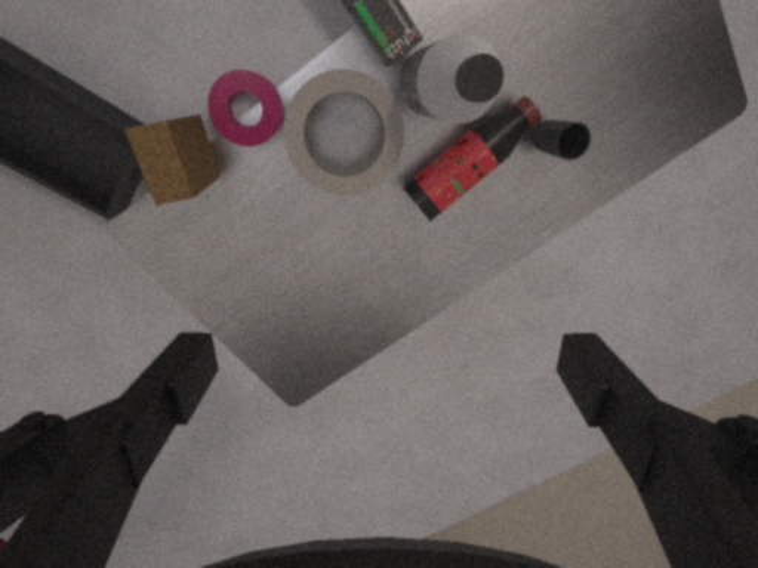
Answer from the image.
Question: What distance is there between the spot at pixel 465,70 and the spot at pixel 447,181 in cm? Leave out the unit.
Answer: 15.4

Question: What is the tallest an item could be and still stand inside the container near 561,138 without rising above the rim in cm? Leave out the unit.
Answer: 5.3

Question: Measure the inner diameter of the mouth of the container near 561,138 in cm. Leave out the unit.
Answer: 3.2

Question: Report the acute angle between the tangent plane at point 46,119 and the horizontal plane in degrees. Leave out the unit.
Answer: 0

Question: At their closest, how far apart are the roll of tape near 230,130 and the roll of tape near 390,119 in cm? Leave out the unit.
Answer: 0.6

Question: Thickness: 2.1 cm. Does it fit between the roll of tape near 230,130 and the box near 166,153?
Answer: no

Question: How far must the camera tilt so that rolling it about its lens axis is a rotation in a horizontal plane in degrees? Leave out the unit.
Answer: 25

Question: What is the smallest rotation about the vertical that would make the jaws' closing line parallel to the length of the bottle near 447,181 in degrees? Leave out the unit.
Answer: 40

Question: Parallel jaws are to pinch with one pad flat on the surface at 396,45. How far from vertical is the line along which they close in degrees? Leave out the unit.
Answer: 0

